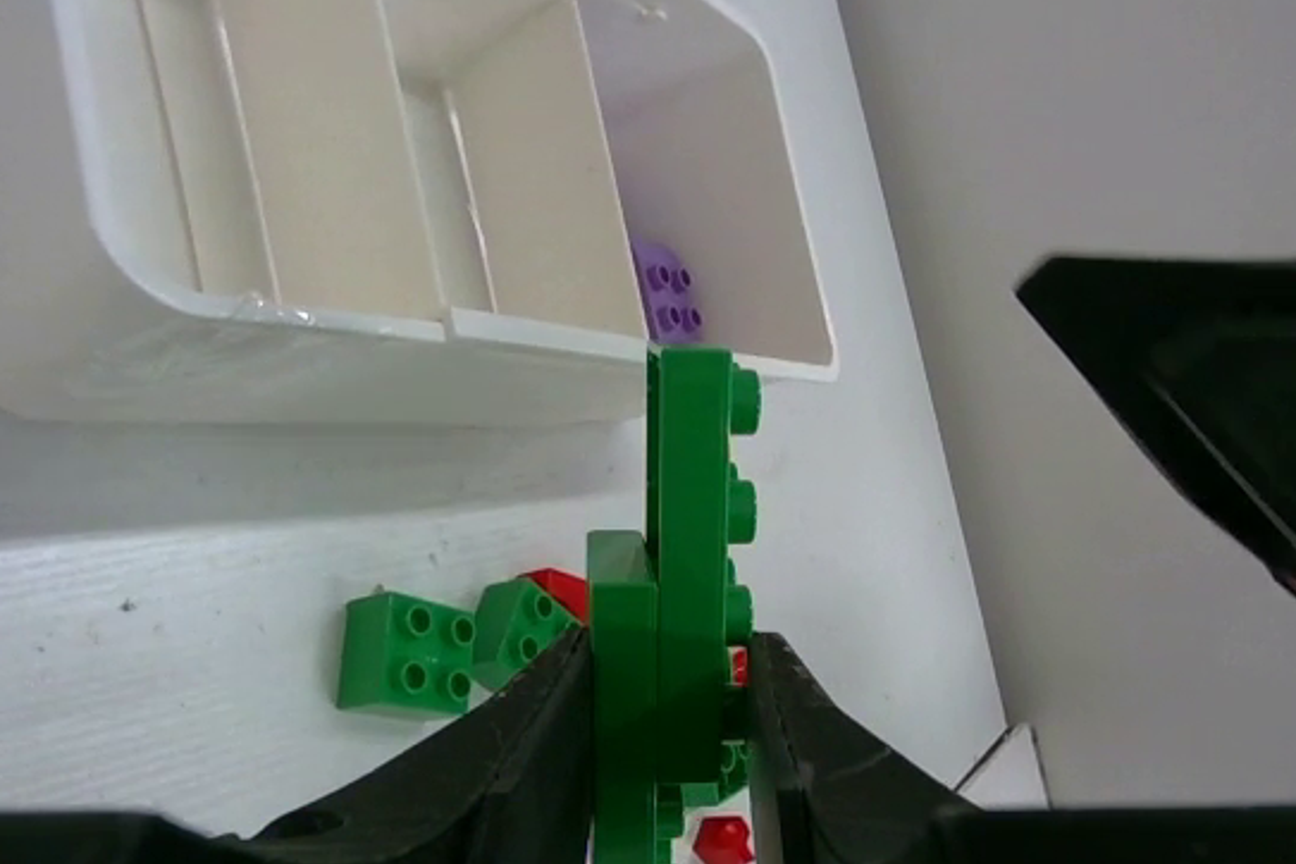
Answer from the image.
### In the image, is the purple lego @ (674,318) down or up with respect to the green studded plastic brick @ (409,648)?
Up

### From the white three-compartment tray @ (266,189), in which camera directions and by how much does the green studded plastic brick @ (409,648) lie? Left/right, up/down, forward/back please.
Right by 4.0 cm, down by 12.7 cm and forward by 0.2 cm

### As the image shows it, is the green studded plastic brick @ (409,648) left or right of the purple lego @ (674,318)?
Left

### For grasp planning: is the width of the green studded plastic brick @ (409,648) more than 5.2 cm?
No

